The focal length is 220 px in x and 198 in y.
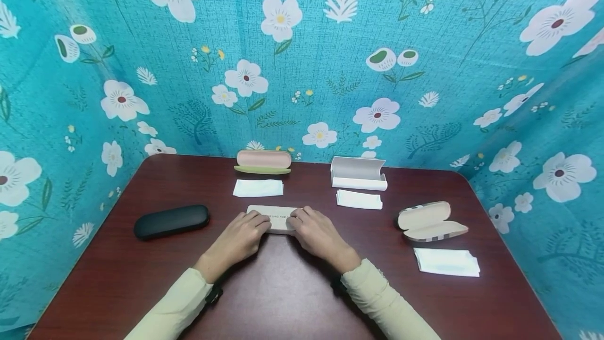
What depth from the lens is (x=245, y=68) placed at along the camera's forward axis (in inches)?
18.16

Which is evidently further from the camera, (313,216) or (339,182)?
(339,182)

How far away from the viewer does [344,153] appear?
66.9 cm

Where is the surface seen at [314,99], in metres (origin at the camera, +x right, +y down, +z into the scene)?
(0.039, -0.181, 0.517)

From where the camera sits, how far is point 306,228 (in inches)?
17.47

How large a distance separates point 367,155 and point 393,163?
97 mm

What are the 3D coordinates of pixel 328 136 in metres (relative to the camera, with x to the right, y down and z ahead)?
(0.086, -0.102, 0.617)

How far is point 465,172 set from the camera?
740mm

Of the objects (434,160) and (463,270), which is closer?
(463,270)

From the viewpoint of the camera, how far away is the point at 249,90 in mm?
503

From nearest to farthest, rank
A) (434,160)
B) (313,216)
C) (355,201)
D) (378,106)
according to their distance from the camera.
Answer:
(313,216) < (378,106) < (355,201) < (434,160)

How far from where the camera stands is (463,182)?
28.89 inches

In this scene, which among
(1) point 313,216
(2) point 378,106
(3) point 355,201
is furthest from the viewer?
(3) point 355,201

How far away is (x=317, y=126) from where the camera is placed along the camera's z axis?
23.07 inches

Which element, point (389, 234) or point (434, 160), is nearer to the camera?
point (389, 234)

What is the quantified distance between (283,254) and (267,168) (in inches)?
10.29

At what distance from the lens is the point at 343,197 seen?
0.613 m

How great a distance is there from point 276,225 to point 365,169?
1.130 feet

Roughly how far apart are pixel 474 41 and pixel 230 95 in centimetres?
48.6

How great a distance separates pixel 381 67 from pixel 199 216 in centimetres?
54.5

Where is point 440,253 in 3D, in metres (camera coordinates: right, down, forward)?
(0.346, 0.224, 0.538)

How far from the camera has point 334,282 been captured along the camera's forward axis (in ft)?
1.581

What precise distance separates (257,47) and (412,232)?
57.1cm
